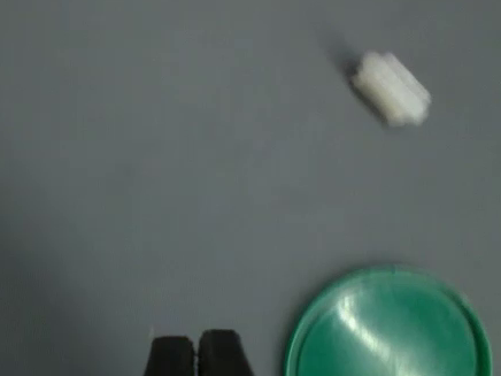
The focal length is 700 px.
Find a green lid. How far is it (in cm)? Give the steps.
Pixel: (387, 365)
Opposite edges: (284, 369), (491, 369)
Apparent span = 491 - 284 = 207 px
Real span ≈ 8.7 cm
Distance from the camera = focal length × real span / apparent span = 700 × 8.7 / 207 = 29.4 cm
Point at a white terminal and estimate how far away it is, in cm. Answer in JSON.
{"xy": [392, 90], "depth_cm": 27.3}
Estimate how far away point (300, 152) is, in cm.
29.4
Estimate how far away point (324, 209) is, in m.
0.295
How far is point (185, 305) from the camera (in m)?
0.294
